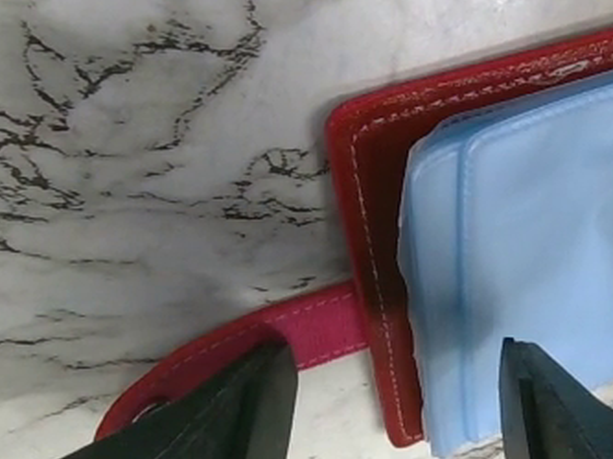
closest between the surface at (170, 384) and the surface at (70, 137) = surface at (70, 137)
the surface at (404, 8) depth (inches) = 4.3
the surface at (413, 305) depth (inches) = 5.6
